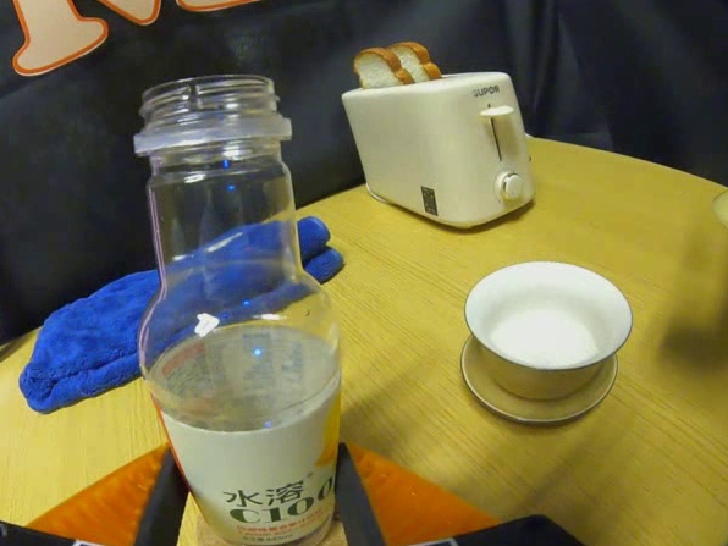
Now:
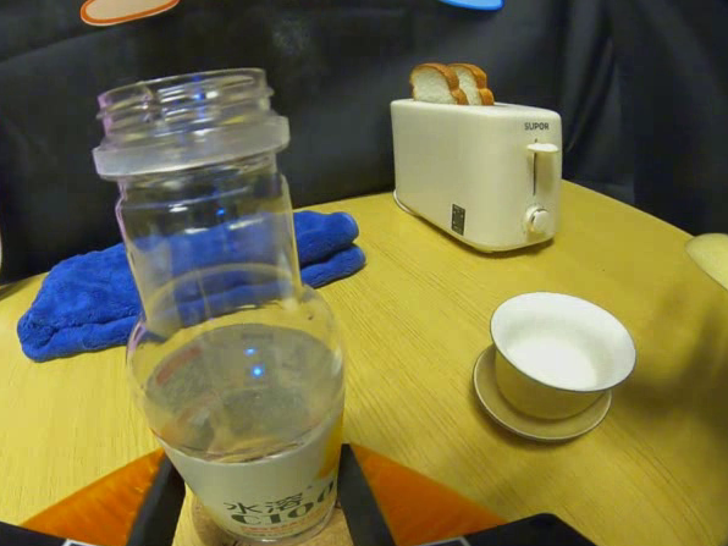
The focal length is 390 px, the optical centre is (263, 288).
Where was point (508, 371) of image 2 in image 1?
[492, 358]
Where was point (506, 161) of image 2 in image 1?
[464, 133]
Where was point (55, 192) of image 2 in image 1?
[31, 249]
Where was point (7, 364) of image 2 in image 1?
[18, 419]
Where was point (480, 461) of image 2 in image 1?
[480, 452]
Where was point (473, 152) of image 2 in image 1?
[429, 129]
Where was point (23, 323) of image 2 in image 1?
[24, 379]
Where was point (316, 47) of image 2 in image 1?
[255, 54]
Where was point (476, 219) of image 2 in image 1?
[447, 197]
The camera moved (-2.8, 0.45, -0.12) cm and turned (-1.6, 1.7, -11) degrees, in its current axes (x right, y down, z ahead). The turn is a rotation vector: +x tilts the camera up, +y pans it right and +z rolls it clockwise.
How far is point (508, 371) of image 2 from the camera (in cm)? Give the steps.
Match in image 1: (492, 358)
Lens distortion: too large to triangulate
Estimated depth ≈ 16.1 cm
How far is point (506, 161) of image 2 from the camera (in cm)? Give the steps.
Match in image 1: (464, 133)
Lens distortion: too large to triangulate
Estimated depth ≈ 27.6 cm
